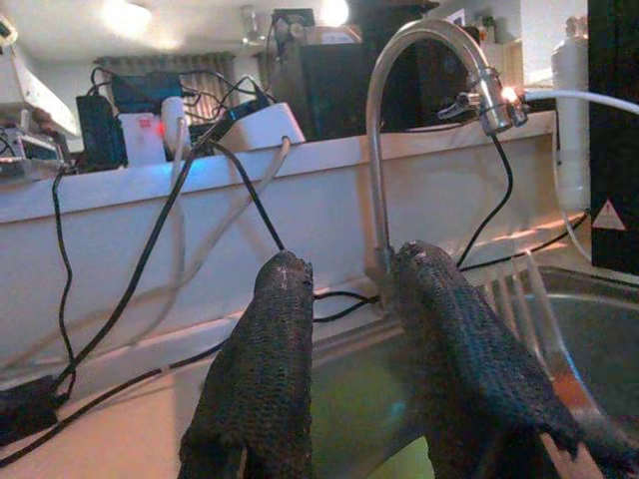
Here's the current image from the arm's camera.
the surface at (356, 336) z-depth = 20 inches
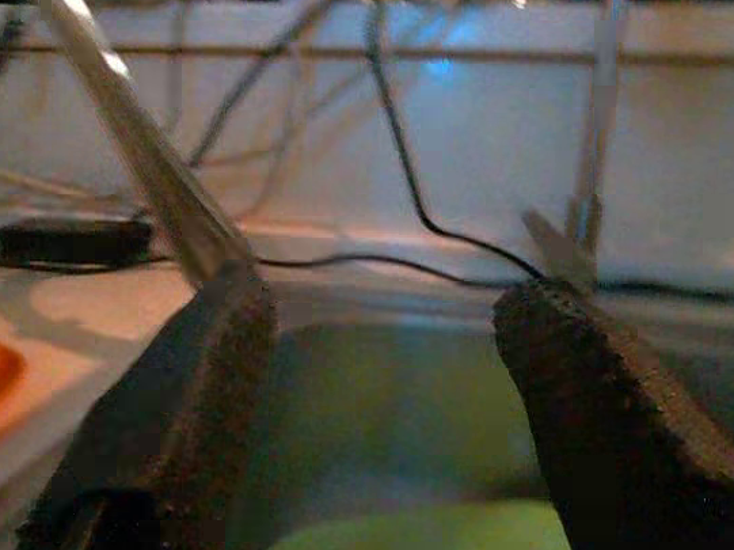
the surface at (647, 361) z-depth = 3 inches
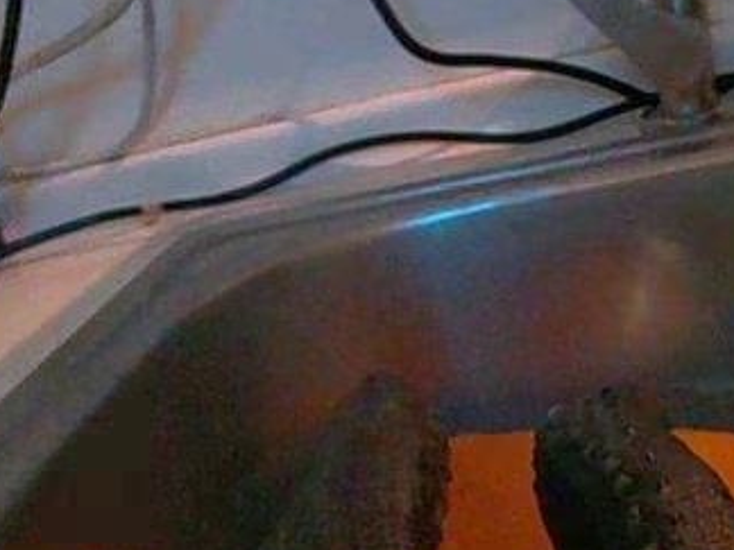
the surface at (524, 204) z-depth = 17 inches
